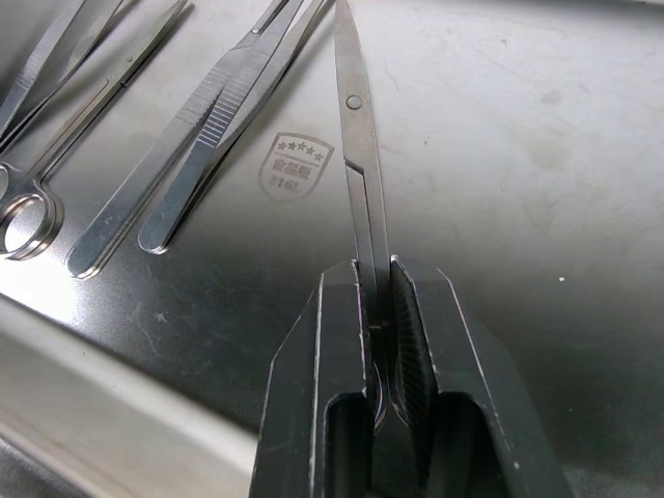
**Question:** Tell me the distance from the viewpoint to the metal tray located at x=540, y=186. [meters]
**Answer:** Its depth is about 0.112 m.

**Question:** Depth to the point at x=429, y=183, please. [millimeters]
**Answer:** Roughly 113 mm from the viewpoint.

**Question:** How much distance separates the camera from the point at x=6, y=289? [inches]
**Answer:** The point at x=6, y=289 sits about 4.9 in away.

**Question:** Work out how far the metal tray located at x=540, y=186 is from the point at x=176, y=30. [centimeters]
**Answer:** Just about 14.4 cm.

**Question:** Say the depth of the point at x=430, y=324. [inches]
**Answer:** Its depth is about 2.7 in.

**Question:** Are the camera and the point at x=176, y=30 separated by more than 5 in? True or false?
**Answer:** true

